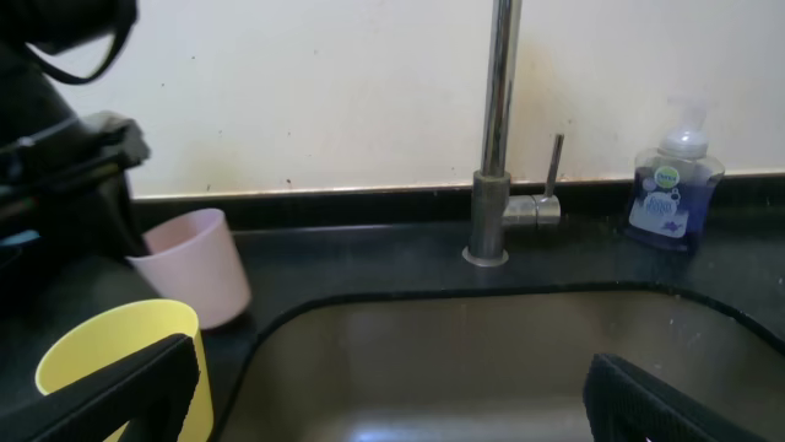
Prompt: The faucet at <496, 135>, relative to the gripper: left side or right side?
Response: right

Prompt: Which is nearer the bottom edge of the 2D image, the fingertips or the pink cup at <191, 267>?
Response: the fingertips

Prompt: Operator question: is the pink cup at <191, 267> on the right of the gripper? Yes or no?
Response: no

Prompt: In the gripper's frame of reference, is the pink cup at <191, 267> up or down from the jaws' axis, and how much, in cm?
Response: 9.3 centimeters down

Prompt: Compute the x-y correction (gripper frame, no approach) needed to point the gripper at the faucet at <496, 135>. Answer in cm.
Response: 8.9 centimeters right, 2.7 centimeters down

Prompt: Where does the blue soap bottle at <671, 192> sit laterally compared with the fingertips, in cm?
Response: 27.5 centimeters right

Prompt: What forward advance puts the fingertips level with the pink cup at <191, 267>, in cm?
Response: 16.8 centimeters

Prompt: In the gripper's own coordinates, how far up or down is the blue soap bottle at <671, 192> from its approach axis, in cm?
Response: 8.6 centimeters down

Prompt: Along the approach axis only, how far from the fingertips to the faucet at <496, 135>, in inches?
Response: 11.2 inches

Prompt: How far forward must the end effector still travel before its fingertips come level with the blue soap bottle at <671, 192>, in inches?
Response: 11.8 inches

